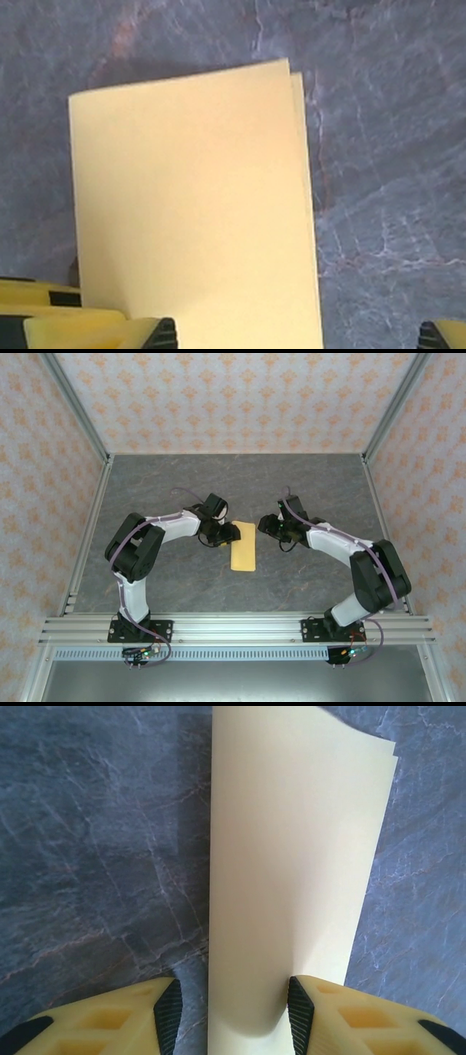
Operator: Tell me the sideways offset of the sheet at <196, 225> relative to the end effector.
a: right 3 cm
b: left 3 cm
Robot: b
Operator: Would a 4 cm advance of the TCP along its approach vector fall short of the sheet at <196, 225>?
a: No
b: Yes
Robot: b
